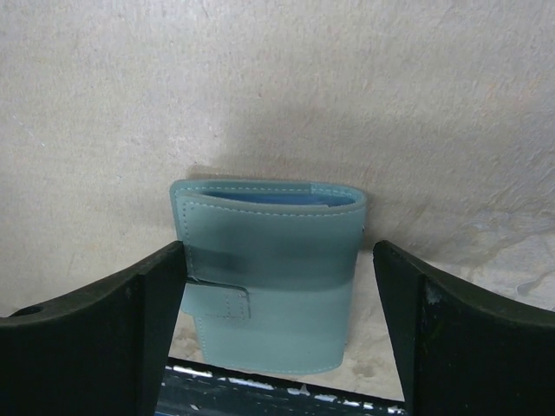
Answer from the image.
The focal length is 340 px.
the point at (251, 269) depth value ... 13.9 cm
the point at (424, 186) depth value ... 13.4 cm
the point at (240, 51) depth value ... 11.8 cm
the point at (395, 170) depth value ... 13.2 cm
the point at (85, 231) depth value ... 17.5 cm
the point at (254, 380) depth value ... 21.7 cm
